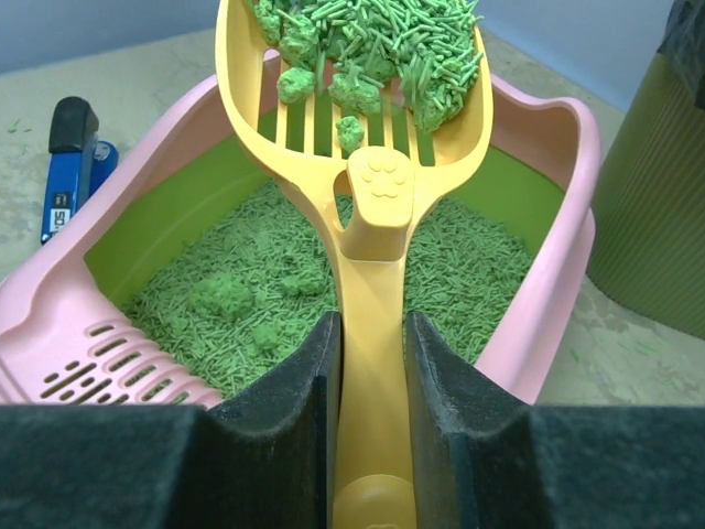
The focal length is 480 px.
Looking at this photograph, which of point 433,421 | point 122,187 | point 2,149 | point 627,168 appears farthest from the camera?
point 2,149

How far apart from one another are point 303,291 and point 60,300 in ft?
0.49

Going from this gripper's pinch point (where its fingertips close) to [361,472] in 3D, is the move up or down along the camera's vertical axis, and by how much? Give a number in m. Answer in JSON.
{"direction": "down", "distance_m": 0.035}

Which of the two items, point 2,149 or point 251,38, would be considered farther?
point 2,149

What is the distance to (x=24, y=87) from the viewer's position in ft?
1.74

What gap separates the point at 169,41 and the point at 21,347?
49.8cm

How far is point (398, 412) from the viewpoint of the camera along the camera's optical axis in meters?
0.13

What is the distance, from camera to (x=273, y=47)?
0.19 meters

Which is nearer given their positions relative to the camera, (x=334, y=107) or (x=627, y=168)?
(x=334, y=107)

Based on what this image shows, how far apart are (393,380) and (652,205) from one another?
292 millimetres

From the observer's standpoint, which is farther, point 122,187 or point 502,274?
point 502,274

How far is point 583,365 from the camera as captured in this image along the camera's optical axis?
0.35m

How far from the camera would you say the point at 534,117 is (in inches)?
12.57

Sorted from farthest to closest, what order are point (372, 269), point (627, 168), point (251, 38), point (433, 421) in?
point (627, 168) > point (251, 38) > point (372, 269) > point (433, 421)

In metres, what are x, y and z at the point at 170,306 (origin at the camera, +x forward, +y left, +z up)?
(0.336, 0.125, -0.029)

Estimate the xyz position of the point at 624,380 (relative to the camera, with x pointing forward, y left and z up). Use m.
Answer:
(0.348, -0.206, -0.088)

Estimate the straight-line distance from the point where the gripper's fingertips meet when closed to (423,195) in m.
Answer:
0.04

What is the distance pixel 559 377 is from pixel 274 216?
0.25m

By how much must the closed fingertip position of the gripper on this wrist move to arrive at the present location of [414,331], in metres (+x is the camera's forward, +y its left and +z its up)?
(-0.028, -0.009, 0.001)

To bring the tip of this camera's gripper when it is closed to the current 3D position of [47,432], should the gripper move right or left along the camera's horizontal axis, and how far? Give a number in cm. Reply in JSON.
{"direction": "left", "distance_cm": 2.8}

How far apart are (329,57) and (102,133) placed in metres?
0.39

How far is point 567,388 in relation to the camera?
1.121 feet

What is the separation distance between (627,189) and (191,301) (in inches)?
12.95

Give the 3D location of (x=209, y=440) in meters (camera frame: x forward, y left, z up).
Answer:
(0.039, 0.011, -0.014)

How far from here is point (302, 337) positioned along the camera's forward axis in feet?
1.08

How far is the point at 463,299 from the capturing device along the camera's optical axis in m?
0.35

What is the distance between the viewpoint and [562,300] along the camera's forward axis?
278 millimetres
